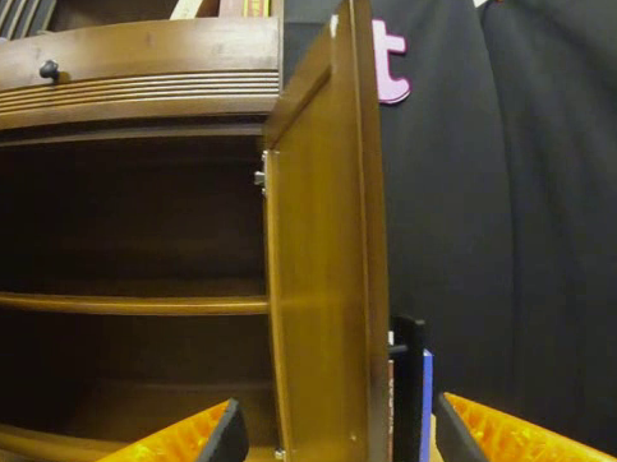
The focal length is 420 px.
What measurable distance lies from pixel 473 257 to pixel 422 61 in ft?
2.238

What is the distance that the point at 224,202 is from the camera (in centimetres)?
85.0

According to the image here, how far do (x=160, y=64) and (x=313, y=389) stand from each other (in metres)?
0.440

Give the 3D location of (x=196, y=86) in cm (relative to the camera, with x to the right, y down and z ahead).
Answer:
(-13.6, -19.4, 44.6)

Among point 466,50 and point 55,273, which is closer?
point 55,273

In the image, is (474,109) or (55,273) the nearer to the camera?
(55,273)

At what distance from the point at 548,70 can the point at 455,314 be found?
0.823 meters

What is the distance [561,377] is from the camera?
0.829 m

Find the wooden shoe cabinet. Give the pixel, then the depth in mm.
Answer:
[104, 75], 431 mm

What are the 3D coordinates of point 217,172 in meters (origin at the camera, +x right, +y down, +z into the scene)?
(-0.194, -0.139, 0.848)

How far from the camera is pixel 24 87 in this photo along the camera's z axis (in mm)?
410

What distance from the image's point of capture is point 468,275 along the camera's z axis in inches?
40.77

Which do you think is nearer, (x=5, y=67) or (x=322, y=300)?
(x=322, y=300)

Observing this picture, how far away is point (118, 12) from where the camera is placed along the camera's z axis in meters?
0.840

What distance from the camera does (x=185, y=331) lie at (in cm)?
85.2

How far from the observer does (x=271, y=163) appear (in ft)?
1.437

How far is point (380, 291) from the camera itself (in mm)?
175

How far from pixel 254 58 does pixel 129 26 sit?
18.6cm
